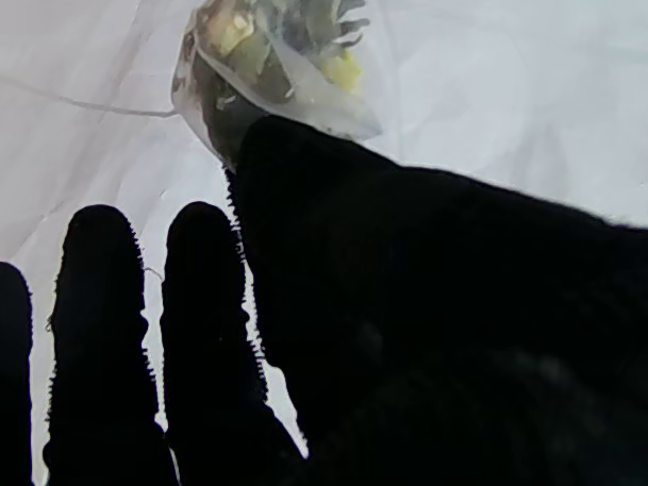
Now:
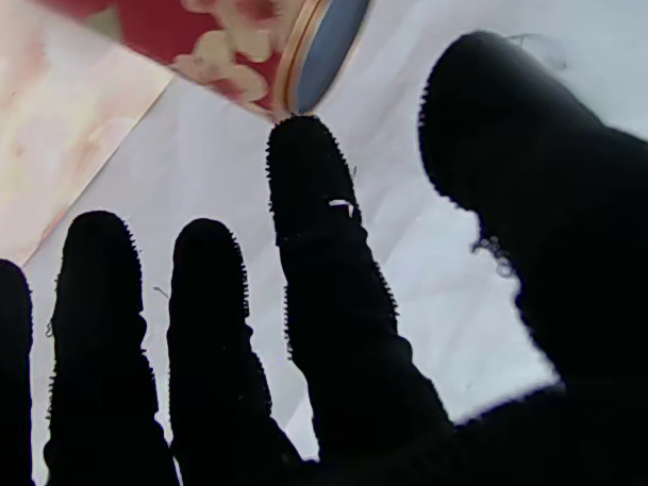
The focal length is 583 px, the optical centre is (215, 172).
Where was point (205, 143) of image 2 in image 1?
out of view
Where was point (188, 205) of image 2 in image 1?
out of view
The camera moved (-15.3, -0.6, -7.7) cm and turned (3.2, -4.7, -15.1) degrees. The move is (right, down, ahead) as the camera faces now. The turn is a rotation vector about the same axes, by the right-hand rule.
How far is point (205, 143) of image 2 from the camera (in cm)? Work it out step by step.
In image 1: out of view, so can't triangulate
Estimated depth ≈ 50.1 cm
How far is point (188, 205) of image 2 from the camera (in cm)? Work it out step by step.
In image 1: out of view, so can't triangulate
Estimated depth ≈ 46.8 cm
